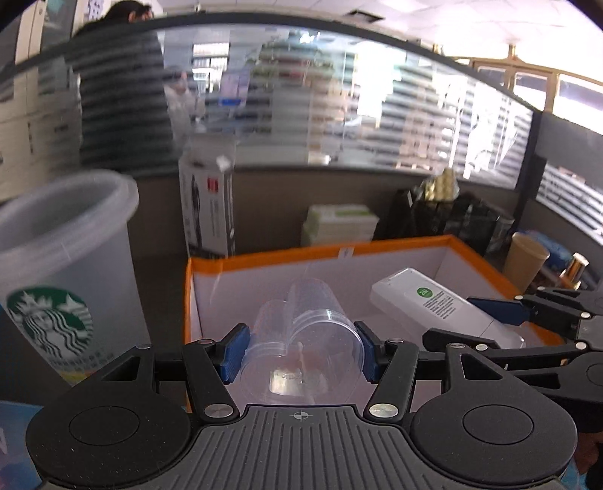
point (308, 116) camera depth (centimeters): 34.8
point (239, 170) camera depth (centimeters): 36.0
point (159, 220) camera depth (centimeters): 36.2
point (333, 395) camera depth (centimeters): 12.2
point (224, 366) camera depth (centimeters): 9.2
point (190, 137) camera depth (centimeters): 32.0
